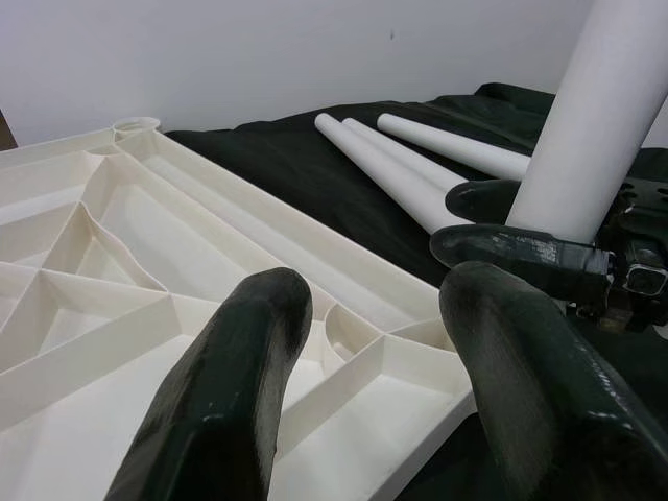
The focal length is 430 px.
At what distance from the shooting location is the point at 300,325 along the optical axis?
0.305ft

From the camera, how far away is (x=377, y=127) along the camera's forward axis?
0.581 meters

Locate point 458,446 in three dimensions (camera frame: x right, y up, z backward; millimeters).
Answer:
(55, -92, -198)

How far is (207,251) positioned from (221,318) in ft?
0.845

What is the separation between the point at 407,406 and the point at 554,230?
10.8 centimetres

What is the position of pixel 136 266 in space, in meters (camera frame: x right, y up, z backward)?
(-0.131, -0.010, -0.271)

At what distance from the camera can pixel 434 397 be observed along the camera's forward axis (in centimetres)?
21.4

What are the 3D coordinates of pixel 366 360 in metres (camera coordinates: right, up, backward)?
(0.013, -0.056, -0.214)

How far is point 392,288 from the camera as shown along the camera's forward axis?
274 mm

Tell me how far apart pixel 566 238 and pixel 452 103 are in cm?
58.4

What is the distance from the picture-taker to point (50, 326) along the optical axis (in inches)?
9.62

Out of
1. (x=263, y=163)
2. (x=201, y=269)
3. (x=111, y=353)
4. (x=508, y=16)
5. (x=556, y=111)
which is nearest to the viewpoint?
(x=556, y=111)

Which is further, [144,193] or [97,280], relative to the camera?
[144,193]

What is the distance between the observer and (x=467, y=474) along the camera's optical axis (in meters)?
0.187

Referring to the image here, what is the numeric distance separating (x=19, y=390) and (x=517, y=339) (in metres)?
0.230

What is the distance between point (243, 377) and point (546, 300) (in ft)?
0.169

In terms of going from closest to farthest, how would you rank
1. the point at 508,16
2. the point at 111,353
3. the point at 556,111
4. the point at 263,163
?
1. the point at 556,111
2. the point at 111,353
3. the point at 263,163
4. the point at 508,16

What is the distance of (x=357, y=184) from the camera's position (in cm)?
42.2

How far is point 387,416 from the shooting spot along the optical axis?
20.4cm

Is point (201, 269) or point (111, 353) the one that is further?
point (201, 269)

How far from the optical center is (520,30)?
0.804 metres

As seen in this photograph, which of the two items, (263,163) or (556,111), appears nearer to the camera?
(556,111)

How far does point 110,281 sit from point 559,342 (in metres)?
0.279
